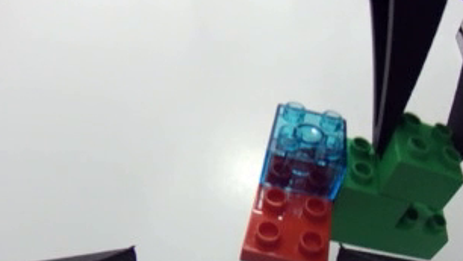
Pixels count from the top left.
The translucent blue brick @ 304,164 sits 126 millimeters from the camera.
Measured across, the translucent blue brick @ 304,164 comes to 30 millimeters.
